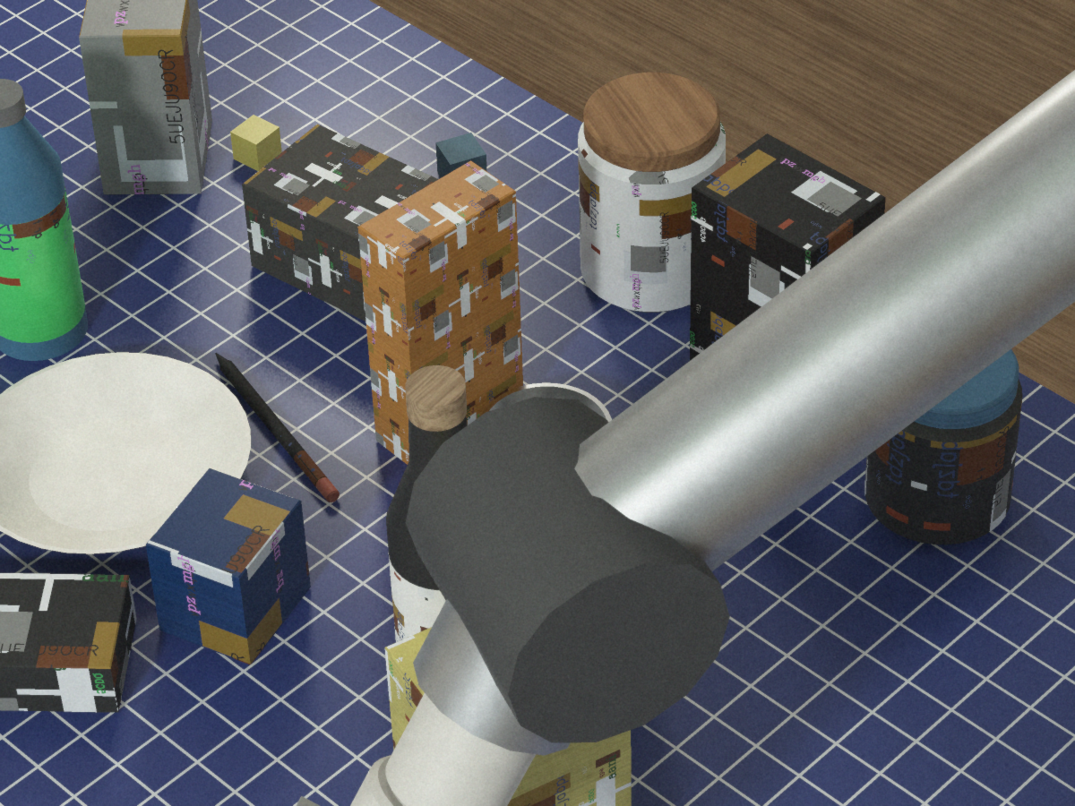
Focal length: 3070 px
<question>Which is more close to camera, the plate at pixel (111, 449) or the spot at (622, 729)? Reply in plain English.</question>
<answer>Should be the spot at (622, 729).</answer>
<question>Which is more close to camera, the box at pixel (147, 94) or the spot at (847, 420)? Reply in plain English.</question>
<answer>Should be the spot at (847, 420).</answer>
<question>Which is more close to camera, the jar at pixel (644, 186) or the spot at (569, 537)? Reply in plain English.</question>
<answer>Should be the spot at (569, 537).</answer>
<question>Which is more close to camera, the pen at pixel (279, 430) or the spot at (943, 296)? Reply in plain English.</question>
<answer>Should be the spot at (943, 296).</answer>
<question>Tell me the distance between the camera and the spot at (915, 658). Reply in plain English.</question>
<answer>Roughly 1.69 metres from the viewpoint.</answer>
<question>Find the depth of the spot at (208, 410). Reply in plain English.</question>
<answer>Looks like 1.83 metres.</answer>
